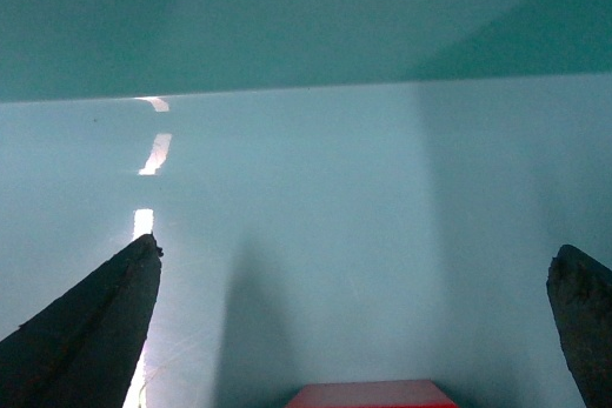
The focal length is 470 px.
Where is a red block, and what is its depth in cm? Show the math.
Pixel: (367, 396)
Edge pixels: (292, 398), (451, 398)
Apparent size = 451 − 292 = 159 px
True size ≈ 3.1 cm
Depth = focal length × true size ÷ apparent size = 470 × 3.1 ÷ 159 = 9.2 cm
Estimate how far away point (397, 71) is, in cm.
13.2
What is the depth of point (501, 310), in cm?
11.2
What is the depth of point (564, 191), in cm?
12.2
